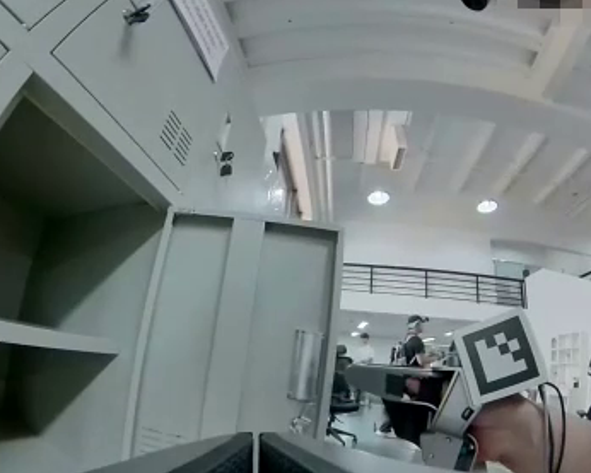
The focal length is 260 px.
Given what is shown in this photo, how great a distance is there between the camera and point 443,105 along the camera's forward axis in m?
1.472

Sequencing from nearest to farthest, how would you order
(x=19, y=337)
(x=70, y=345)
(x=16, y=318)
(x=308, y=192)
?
(x=19, y=337), (x=70, y=345), (x=16, y=318), (x=308, y=192)

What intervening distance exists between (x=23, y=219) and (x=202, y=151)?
0.428 meters

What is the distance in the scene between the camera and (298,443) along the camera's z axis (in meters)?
0.080

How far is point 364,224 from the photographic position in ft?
21.990

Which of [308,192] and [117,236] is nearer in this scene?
[117,236]

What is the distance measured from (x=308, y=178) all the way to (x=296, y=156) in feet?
2.324

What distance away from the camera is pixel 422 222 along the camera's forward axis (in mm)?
6290

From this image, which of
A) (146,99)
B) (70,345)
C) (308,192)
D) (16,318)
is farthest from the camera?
(308,192)

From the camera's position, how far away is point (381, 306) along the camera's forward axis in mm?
6130

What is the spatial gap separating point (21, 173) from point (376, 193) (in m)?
6.186

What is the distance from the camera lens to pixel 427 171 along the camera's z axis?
208.38 inches

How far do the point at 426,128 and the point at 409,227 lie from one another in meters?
2.604

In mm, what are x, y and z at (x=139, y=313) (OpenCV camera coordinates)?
(-220, 100, 311)

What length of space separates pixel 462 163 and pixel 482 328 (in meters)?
5.830

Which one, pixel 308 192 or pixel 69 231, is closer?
pixel 69 231

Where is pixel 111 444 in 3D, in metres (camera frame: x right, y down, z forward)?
(-0.250, 0.277, 0.221)

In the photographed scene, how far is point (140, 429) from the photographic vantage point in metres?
0.234

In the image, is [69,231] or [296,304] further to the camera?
[69,231]

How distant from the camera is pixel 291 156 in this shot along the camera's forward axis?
5165 mm

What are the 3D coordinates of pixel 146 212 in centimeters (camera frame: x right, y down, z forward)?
(-23.9, -4.9, 38.7)

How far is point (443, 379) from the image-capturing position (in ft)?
0.659

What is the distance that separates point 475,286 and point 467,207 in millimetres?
2005
